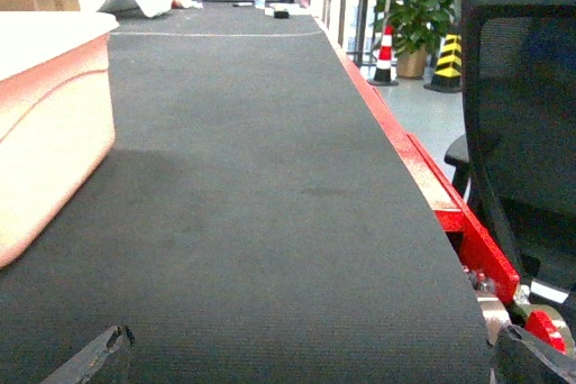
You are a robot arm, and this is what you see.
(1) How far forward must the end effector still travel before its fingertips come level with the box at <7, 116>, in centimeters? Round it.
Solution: 21 centimeters.
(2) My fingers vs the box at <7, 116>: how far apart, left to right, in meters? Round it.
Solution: Left 0.18 meters.
